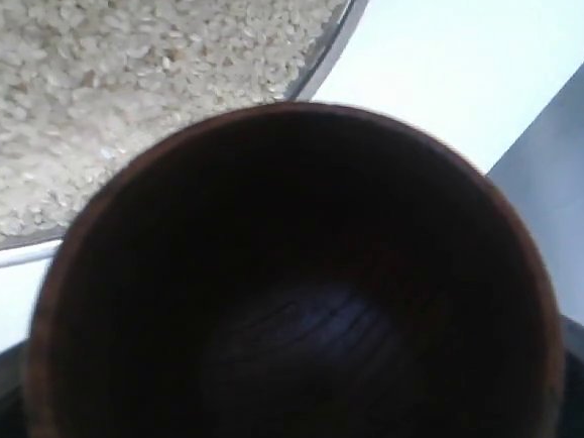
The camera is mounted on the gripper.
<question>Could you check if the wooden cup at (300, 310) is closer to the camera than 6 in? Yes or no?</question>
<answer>yes</answer>
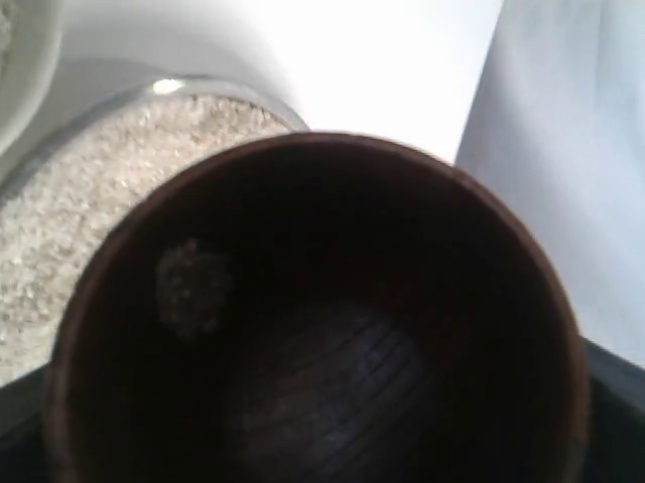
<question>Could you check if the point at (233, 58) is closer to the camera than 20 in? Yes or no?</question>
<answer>yes</answer>
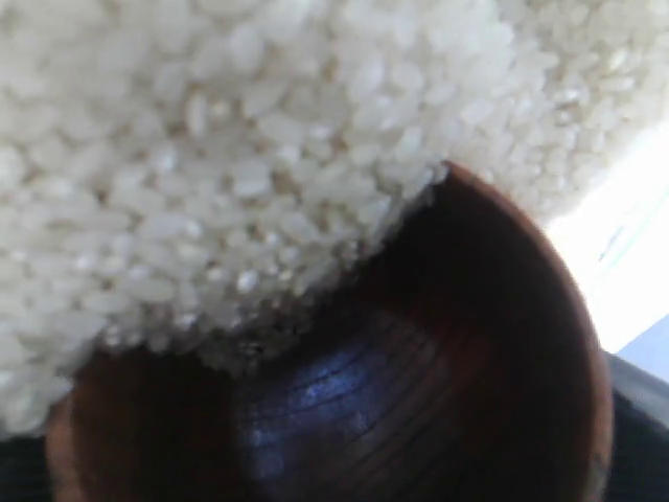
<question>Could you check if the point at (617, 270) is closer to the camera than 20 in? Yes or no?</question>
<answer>yes</answer>
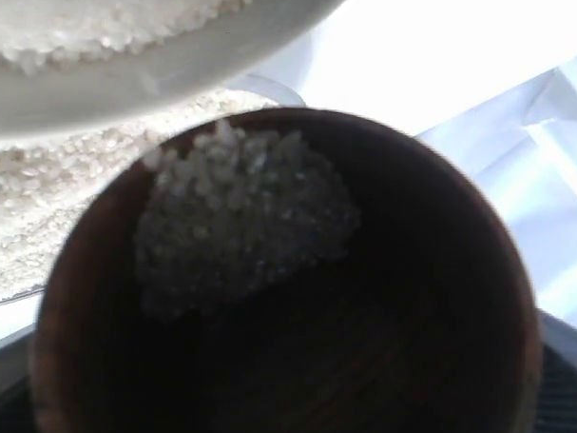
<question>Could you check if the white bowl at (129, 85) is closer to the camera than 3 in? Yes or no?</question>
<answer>no</answer>
